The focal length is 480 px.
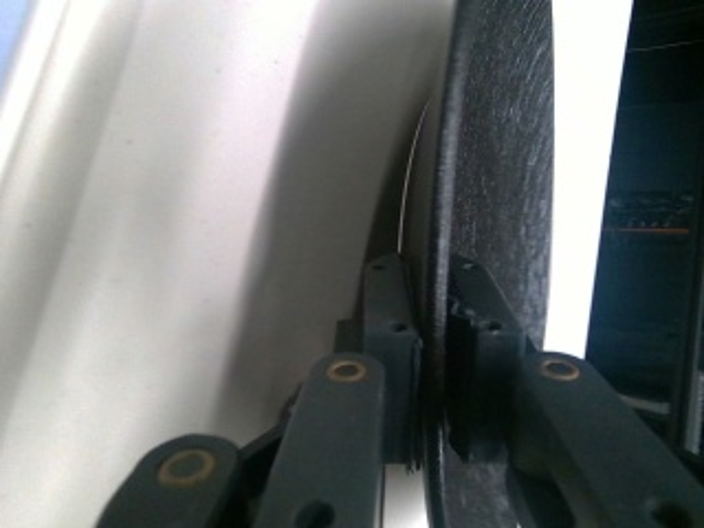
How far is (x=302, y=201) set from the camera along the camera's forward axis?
0.404ft

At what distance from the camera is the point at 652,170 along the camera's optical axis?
4.462ft

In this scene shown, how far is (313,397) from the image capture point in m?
0.066

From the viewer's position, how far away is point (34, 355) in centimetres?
7.9

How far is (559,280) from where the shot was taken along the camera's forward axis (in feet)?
1.113

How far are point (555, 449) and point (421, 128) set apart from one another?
0.116 metres

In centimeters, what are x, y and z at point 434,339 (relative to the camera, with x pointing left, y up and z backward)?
(-1.4, -1.3, -8.0)

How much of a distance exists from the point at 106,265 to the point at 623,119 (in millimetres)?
1632

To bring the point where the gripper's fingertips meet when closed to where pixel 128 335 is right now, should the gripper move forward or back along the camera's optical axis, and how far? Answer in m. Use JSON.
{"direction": "back", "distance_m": 0.021}

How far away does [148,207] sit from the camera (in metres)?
0.092

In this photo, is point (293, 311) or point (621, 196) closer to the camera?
point (293, 311)

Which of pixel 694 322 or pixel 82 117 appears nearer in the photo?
pixel 82 117

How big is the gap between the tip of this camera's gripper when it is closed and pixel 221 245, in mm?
45

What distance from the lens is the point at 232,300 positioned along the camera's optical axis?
0.108 metres

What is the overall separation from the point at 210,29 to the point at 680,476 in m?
0.107

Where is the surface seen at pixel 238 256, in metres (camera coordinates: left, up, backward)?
(0.025, 0.002, -0.109)

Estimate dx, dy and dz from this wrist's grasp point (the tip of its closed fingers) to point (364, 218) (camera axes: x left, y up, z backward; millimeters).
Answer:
(12, 20, -32)

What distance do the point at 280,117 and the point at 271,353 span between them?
0.187 ft

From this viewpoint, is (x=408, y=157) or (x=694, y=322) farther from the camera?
(x=694, y=322)

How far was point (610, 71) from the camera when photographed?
0.421 meters

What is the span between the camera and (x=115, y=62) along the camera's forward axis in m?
0.085

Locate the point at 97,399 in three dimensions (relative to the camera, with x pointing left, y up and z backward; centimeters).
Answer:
(4.5, -2.4, -8.7)

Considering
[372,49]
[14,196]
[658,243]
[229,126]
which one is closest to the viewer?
[14,196]

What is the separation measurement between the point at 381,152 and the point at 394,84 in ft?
0.076

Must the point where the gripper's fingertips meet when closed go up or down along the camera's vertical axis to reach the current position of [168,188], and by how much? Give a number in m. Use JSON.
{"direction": "up", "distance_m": 0.021}

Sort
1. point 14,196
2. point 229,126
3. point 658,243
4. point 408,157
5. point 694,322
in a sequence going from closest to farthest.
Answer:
point 14,196
point 229,126
point 408,157
point 694,322
point 658,243

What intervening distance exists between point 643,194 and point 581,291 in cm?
124.9
